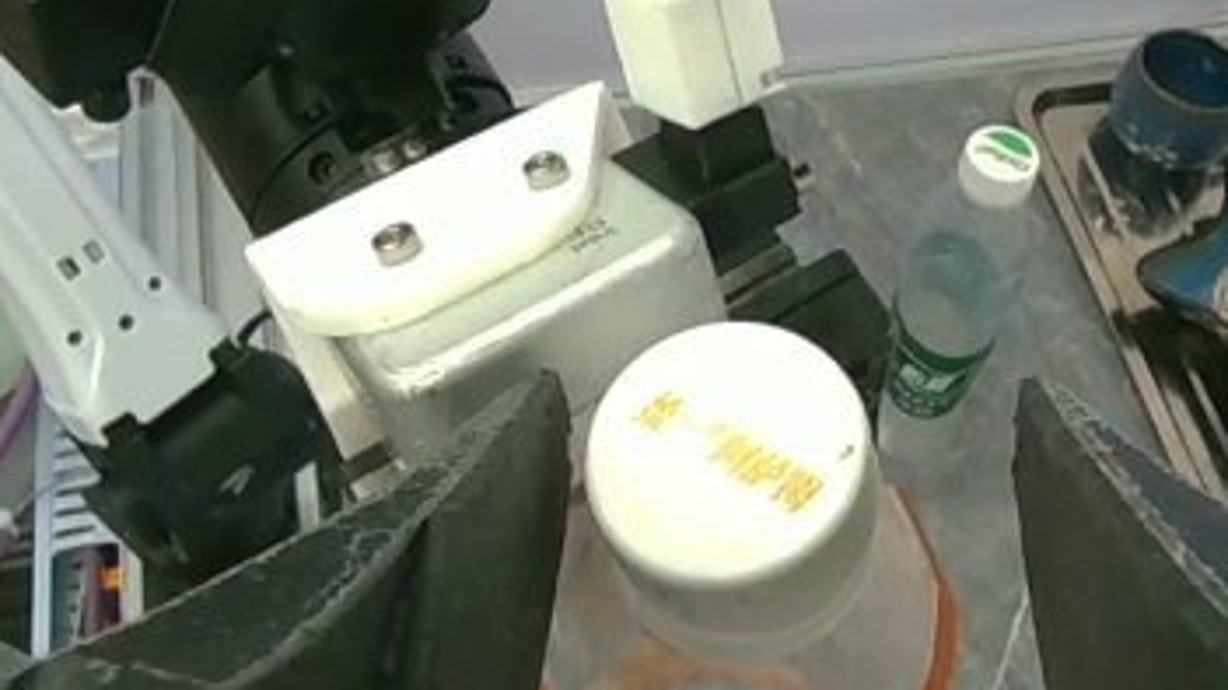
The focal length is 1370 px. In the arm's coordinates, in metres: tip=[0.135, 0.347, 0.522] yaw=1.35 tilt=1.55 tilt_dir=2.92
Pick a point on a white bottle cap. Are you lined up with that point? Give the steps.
White bottle cap: at (725, 457)
Spot straight below the gripper: (783, 414)
Gap right in the picture ≈ -0.006 m
Gap up in the picture ≈ -0.009 m
Picture right, in the arm's axes = (cos(yaw), sin(yaw)) = (cos(1.35), sin(1.35)) = (0.219, 0.976)
Picture up, in the arm's axes = (-sin(yaw), cos(yaw)) = (-0.976, 0.219)
Move = gap right × picture right + gap up × picture up = -0.006 × (0.219, 0.976) + (-0.009) × (-0.976, 0.219) = (0.007, -0.008) m
Goal = tip + move = (0.135, 0.347) + (0.007, -0.008) = (0.142, 0.339) m
Length of the move = √(0.007² + (-0.008)²) = 0.011 m
Lined up (within 0.02 m)? 0.011 < 0.02, so yes
